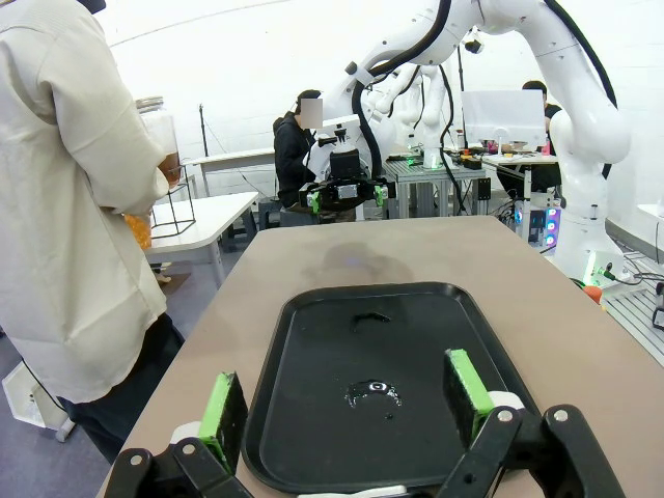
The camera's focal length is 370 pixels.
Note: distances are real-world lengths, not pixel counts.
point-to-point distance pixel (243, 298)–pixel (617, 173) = 3.6 meters.
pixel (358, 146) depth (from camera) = 0.7 meters.
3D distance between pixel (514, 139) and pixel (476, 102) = 0.4 meters.
